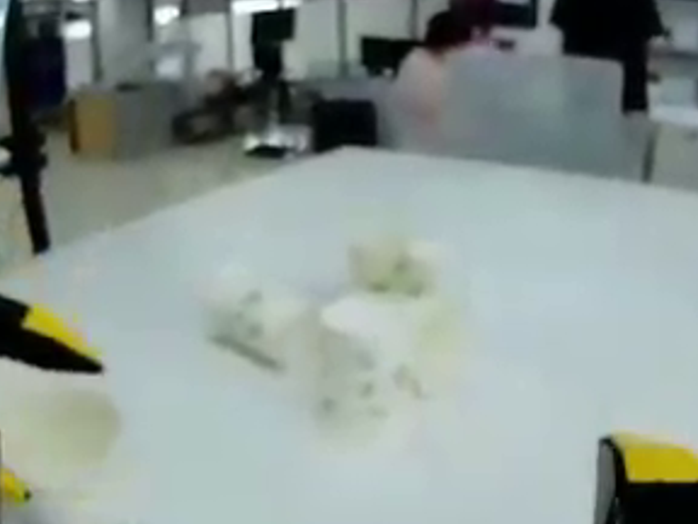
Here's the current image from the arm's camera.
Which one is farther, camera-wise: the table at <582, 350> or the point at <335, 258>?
the point at <335, 258>

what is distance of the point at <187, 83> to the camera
about 520.8 cm

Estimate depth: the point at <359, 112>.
about 442.6 cm

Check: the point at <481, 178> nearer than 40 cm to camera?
no

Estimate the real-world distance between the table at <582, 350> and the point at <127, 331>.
about 42.5 cm

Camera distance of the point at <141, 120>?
about 490.2 cm

